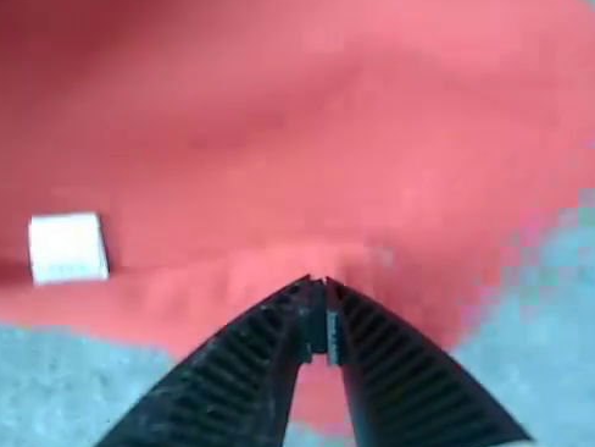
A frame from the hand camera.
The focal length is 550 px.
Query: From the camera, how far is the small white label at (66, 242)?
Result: 154 millimetres
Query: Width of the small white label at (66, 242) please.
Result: 20 millimetres
